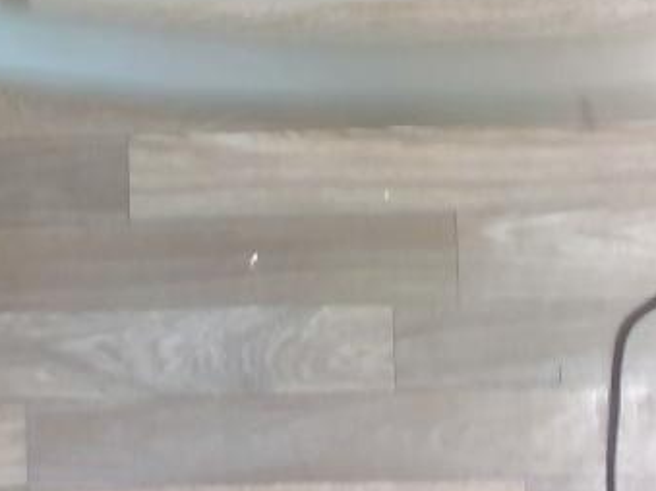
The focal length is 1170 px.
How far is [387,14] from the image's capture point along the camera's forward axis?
0.862 metres

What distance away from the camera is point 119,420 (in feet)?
2.833

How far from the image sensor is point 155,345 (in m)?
0.864

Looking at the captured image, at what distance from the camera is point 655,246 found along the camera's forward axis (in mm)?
853

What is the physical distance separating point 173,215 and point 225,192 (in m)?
0.042

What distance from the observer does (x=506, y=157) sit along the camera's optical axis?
2.818 feet

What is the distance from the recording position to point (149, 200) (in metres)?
0.868

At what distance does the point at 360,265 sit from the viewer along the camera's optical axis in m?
0.861

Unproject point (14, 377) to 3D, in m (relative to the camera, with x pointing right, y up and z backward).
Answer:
(-0.230, -0.098, -0.867)

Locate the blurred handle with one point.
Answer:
[312,55]

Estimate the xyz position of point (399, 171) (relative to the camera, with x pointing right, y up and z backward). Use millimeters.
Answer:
(53, 55, -862)

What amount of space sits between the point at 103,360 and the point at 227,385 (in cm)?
9.3

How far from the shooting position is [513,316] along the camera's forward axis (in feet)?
2.805

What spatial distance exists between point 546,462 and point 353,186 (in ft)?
0.810

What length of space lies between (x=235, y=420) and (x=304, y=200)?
0.170m
